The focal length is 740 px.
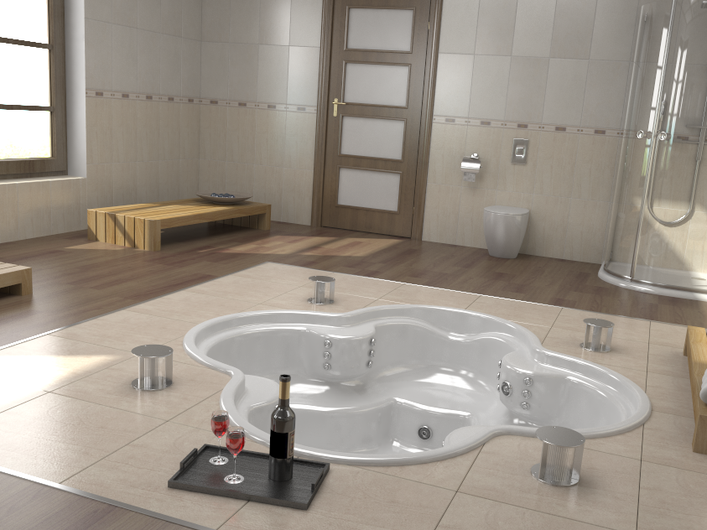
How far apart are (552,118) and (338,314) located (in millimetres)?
2979

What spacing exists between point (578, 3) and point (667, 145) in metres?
1.52

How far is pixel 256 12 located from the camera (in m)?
6.72

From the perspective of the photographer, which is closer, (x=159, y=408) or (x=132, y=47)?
(x=159, y=408)

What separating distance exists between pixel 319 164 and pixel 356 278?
2173 mm

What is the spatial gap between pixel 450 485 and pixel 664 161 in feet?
11.4

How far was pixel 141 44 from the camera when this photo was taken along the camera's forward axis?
245 inches

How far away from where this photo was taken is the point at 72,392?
106 inches

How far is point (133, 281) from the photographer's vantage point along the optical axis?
4360 mm

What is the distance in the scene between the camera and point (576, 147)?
5.85 m

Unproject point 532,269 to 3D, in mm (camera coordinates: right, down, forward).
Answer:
(1335, 35, 5513)

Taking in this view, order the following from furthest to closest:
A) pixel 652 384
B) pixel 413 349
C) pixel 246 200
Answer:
pixel 246 200, pixel 413 349, pixel 652 384

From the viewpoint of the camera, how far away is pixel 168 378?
282cm

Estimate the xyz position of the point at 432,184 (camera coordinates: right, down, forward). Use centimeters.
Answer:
(68, -68, 636)

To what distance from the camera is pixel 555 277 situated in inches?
208

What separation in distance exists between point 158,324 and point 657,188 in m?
3.33

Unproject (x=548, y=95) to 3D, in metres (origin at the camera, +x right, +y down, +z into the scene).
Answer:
(1.55, -1.34, 5.87)

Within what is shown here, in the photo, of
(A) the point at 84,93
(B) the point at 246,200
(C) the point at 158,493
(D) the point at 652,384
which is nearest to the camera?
(C) the point at 158,493

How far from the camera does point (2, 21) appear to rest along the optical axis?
5186mm

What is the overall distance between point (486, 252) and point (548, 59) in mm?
1594

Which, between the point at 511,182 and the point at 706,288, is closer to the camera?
the point at 706,288

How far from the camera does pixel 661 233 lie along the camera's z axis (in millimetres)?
4913

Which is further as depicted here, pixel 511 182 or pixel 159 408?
pixel 511 182
